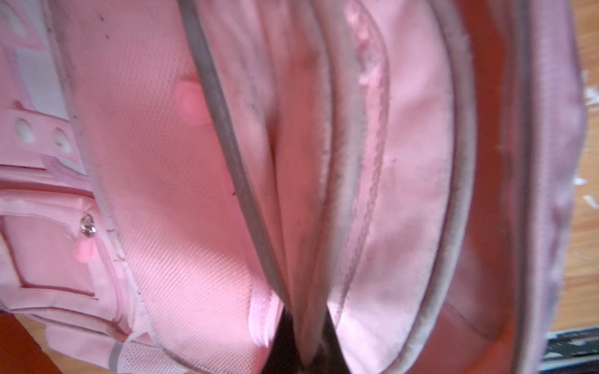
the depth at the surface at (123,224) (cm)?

13

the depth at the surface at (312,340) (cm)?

7

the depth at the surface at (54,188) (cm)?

15

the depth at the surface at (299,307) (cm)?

8

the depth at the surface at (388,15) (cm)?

6

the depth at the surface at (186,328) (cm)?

13

